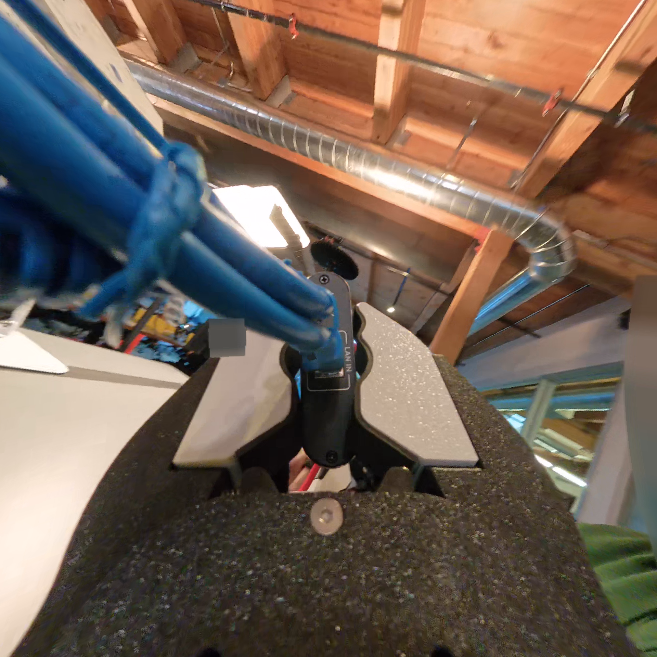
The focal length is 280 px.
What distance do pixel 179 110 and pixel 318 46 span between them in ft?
5.58

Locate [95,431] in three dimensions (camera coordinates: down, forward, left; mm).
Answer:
(126, 337, 284)

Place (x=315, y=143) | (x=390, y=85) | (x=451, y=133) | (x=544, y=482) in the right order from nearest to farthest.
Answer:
1. (x=544, y=482)
2. (x=390, y=85)
3. (x=315, y=143)
4. (x=451, y=133)

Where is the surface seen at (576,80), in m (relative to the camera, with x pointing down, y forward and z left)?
(-1.528, 1.697, -1.528)

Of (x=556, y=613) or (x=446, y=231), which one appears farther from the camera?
(x=446, y=231)

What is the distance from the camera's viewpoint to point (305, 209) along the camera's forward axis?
2677 millimetres

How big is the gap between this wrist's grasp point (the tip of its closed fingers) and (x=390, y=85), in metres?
2.48

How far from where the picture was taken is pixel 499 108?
202.1 cm

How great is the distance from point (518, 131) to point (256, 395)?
290.4 centimetres

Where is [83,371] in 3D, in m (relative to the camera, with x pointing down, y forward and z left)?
(0.076, 0.483, 0.429)

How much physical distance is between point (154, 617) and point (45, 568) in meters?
0.23

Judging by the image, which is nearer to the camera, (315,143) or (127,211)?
(127,211)

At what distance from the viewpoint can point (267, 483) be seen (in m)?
0.06

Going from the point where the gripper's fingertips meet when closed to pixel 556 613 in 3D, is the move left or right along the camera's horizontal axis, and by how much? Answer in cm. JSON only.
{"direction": "right", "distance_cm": 3.3}

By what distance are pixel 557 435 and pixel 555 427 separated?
0.382 ft

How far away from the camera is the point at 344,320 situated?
0.365ft

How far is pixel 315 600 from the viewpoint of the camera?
0.04m

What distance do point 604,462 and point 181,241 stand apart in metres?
2.81

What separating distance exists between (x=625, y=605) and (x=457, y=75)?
2.14 metres

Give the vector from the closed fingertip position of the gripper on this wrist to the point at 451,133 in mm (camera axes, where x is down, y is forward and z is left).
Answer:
(-1649, 2206, -1049)

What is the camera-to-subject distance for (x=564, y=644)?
37mm

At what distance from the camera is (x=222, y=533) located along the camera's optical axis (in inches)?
1.85

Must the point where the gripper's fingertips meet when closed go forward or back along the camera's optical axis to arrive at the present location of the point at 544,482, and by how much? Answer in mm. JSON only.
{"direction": "back", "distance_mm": 85}

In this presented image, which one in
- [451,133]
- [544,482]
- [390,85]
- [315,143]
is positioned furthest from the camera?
[451,133]

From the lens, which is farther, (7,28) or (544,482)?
(544,482)

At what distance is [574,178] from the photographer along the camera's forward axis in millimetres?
2133

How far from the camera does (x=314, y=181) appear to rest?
2757 millimetres
